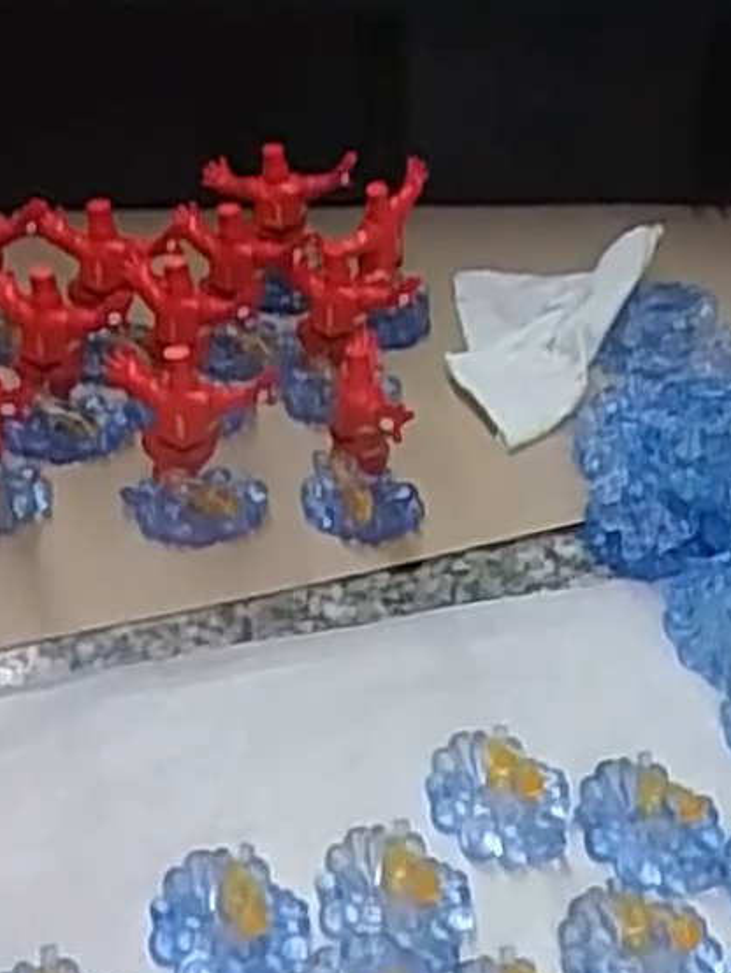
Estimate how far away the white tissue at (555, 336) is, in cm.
44.7
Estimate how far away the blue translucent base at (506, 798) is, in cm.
31.9
